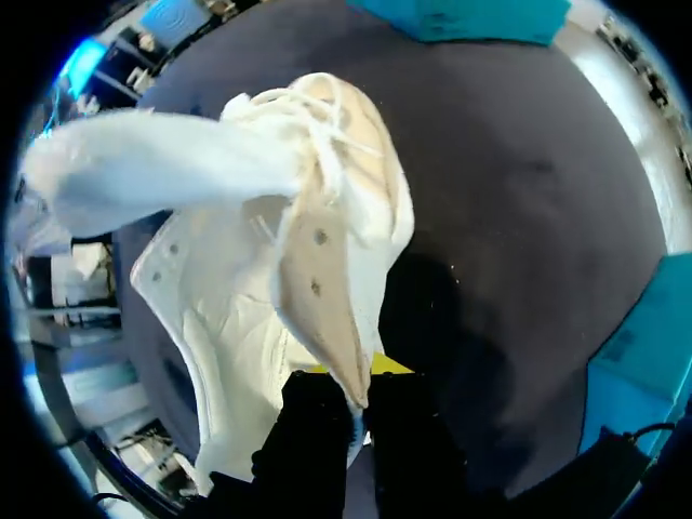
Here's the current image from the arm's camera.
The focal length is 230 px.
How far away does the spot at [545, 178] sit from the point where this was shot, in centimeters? 15.0 centimetres
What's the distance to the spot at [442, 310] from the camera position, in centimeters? 16.3 centimetres
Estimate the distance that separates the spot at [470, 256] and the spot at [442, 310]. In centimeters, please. 4.7 centimetres
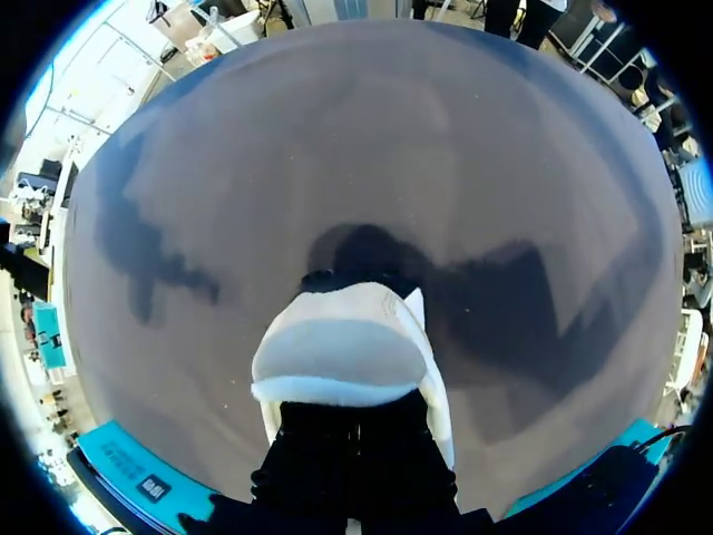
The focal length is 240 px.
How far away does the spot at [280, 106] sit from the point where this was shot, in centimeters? 17.5 centimetres
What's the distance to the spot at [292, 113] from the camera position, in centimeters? 17.3 centimetres
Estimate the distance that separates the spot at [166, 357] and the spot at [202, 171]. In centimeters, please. 20.4 centimetres
